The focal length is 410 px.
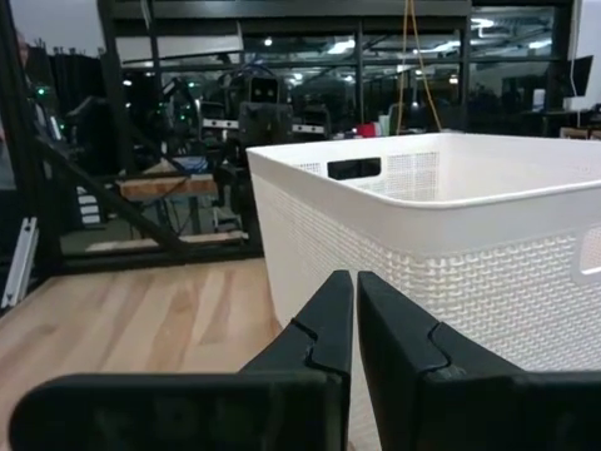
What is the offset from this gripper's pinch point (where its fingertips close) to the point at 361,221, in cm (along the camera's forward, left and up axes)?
(9.9, -1.4, 2.1)

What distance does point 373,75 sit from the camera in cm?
451.9

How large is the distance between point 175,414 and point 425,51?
5.015 meters

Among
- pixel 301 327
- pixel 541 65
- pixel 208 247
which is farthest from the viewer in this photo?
pixel 541 65

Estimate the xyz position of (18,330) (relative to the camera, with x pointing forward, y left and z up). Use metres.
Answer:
(0.556, 0.372, -0.138)

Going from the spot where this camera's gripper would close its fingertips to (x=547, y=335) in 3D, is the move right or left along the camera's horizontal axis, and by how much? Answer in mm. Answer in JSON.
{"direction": "right", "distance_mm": 119}

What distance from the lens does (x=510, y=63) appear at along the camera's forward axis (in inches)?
169.34

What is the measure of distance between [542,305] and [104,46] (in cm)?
411.3

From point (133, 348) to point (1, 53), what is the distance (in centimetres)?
49.6

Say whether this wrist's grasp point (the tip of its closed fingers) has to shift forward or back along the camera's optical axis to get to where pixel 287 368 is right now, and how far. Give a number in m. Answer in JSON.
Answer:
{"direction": "back", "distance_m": 0.050}

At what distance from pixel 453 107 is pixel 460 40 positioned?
2.360ft

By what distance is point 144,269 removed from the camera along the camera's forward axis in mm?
742

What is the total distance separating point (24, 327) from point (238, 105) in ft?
1.382

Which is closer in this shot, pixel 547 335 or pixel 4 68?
pixel 547 335

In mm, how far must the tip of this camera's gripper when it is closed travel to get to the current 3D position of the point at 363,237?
105

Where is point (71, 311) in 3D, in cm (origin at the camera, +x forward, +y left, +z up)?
(59.9, 32.6, -12.3)

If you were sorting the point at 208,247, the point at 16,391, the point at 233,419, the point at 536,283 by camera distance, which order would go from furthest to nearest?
1. the point at 208,247
2. the point at 16,391
3. the point at 536,283
4. the point at 233,419

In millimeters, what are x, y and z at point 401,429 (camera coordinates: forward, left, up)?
(70, -18, -35)

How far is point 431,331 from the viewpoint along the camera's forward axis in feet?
0.230

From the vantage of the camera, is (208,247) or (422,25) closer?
(208,247)

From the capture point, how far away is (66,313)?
59.6cm

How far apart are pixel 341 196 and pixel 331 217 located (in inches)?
1.05

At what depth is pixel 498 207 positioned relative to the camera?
6.88 inches

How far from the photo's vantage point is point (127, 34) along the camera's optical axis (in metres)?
4.064

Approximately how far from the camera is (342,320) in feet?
0.247

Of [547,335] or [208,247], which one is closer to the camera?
[547,335]

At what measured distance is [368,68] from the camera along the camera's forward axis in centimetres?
450.8
